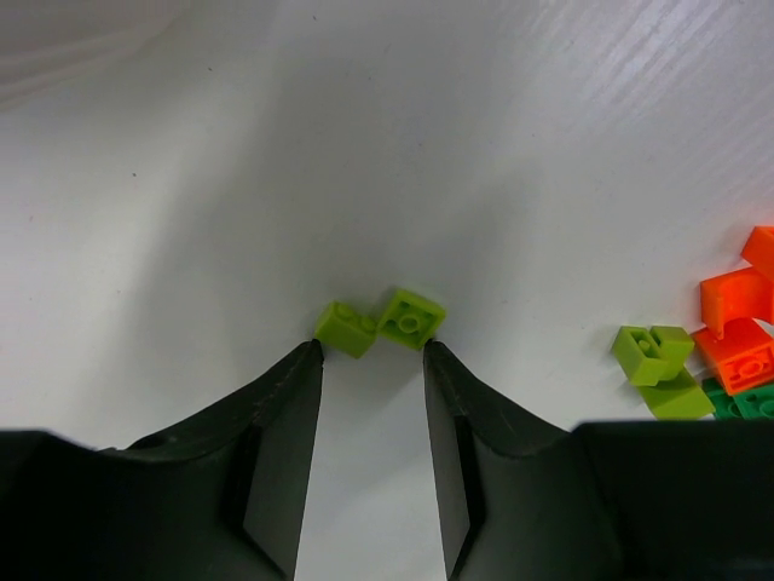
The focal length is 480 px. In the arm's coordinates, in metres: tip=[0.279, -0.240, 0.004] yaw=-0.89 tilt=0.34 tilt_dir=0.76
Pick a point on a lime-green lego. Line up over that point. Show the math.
Lime-green lego: at (342, 329)
Spot straight below the gripper: (370, 349)
Offset right in the picture ≈ -0.006 m
Offset up in the picture ≈ 0.011 m
Picture right, in the arm's axes = (cos(yaw), sin(yaw)) = (cos(-0.89), sin(-0.89)) = (0.629, -0.777)
Picture up, in the arm's axes = (-sin(yaw), cos(yaw)) = (0.777, 0.629)
Move = offset right · picture right + offset up · picture up = -0.006 · (0.629, -0.777) + 0.011 · (0.777, 0.629) = (0.005, 0.012) m
New position = tip + move = (0.279, -0.240) + (0.005, 0.012) = (0.284, -0.228) m
Distance to move = √(0.005² + 0.012²) = 0.013 m
Lined up before the move (within 0.02 m)? 0.013 < 0.02, so yes
